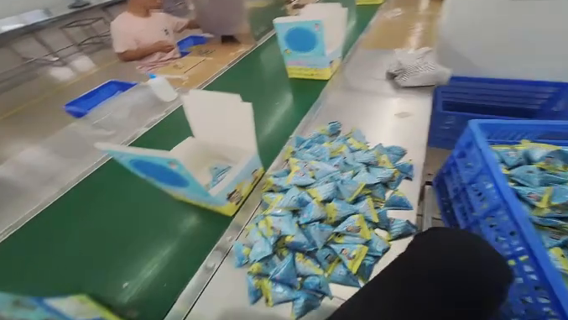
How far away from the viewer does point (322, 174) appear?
67.9 cm

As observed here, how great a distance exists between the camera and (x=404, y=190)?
0.776m

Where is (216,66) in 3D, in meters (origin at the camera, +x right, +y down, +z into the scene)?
(-0.414, -0.754, 1.504)

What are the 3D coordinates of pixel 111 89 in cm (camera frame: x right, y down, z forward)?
(-107.0, -57.8, 154.7)

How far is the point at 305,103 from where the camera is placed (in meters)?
1.374

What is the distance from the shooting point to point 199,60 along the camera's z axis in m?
1.621

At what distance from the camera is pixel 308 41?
1007 mm

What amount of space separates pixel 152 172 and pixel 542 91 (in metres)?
2.026

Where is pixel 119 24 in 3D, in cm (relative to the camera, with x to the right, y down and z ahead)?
(-101.1, -108.8, 144.9)

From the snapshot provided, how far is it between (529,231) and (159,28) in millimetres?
2130

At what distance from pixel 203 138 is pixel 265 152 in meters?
0.816

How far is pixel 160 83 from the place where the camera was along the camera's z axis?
1120mm

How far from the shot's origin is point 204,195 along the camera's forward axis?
2.133 feet

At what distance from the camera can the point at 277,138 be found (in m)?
1.536

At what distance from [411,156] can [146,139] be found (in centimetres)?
102.8

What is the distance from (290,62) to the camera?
45.25 inches
